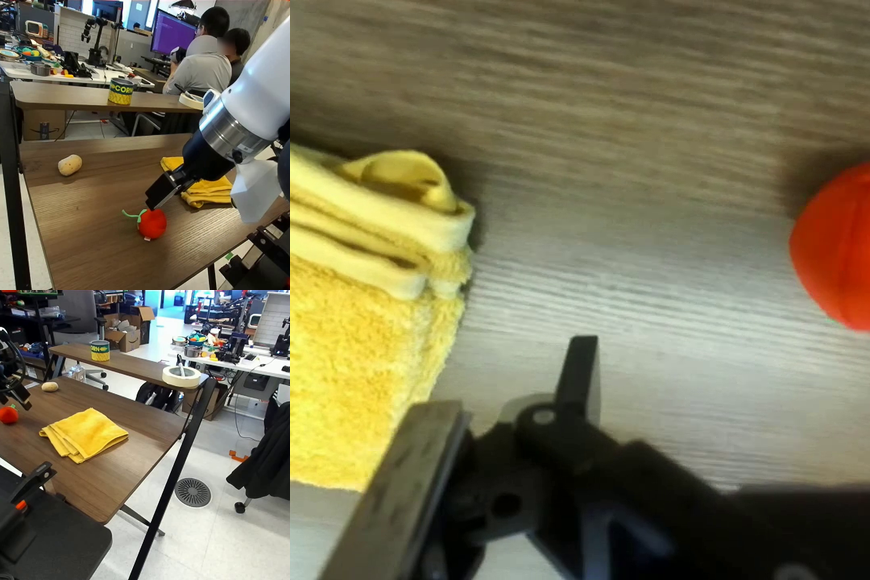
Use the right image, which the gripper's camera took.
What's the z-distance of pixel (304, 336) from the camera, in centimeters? approx. 23.0 centimeters
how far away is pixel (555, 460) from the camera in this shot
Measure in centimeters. approx. 10.4 centimeters
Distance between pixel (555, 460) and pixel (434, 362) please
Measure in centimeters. approx. 14.9 centimeters
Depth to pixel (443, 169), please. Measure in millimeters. approx. 195 millimeters
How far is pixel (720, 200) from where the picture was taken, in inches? approx. 7.3 inches
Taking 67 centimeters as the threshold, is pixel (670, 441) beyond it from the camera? no
